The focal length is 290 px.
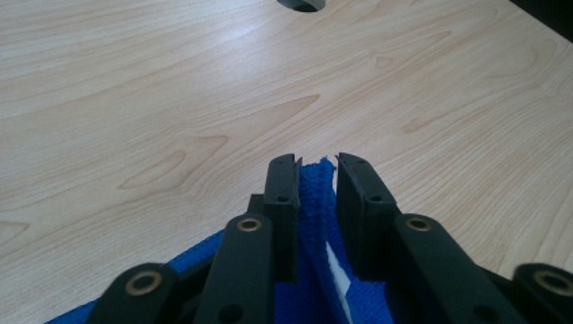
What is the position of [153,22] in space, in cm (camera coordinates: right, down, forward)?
(-9.6, -10.0, 20.9)

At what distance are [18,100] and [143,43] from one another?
3.06 inches

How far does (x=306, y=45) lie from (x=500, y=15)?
0.821 feet

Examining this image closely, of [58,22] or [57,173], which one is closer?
[57,173]

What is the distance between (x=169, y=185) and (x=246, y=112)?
65 millimetres

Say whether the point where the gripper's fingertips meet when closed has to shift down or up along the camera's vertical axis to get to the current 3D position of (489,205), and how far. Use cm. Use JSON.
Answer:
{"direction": "down", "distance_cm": 2.0}

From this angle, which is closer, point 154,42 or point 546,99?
point 154,42

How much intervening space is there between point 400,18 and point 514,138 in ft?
0.48

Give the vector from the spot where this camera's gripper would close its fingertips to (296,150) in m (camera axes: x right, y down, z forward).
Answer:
(-0.004, -0.014, 0.062)

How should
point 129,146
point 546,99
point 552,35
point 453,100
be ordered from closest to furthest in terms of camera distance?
point 129,146, point 453,100, point 546,99, point 552,35

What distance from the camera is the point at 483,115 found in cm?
22.6

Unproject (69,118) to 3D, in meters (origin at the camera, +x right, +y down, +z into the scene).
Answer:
(-0.118, -0.024, 0.158)

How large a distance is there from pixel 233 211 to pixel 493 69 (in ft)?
0.87

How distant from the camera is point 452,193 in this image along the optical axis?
0.596ft

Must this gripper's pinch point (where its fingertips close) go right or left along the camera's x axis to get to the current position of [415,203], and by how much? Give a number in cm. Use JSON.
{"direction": "right", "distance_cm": 6.6}

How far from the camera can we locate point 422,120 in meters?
0.21

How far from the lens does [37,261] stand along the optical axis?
0.399 feet

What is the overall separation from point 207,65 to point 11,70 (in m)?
0.11

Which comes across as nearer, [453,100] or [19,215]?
[19,215]

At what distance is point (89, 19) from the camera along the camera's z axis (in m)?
0.20

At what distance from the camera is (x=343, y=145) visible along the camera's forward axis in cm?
18.4

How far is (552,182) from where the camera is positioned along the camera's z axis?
0.667ft

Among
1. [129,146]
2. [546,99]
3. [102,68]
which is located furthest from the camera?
[546,99]

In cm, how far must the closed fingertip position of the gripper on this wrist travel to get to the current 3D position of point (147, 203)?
8.4

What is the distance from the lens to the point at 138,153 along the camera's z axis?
15.5 centimetres

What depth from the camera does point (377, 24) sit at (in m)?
0.26

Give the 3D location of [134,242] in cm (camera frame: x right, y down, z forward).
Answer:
(-6.9, 3.6, 13.3)
